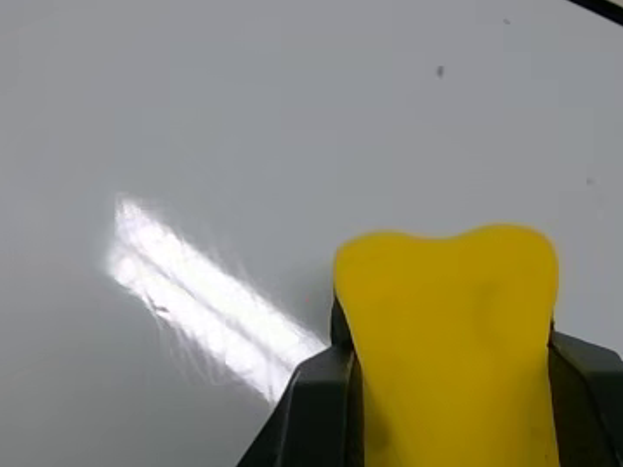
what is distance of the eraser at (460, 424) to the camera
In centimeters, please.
8.5 centimeters or so.

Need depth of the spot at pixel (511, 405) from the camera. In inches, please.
3.4 inches or so.

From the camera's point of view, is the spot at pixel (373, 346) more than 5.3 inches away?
nope

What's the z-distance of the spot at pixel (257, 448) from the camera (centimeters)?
7.4 centimeters.

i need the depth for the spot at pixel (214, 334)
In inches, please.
Maybe 5.1 inches.

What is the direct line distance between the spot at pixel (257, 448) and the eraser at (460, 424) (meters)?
Approximately 0.027 meters.

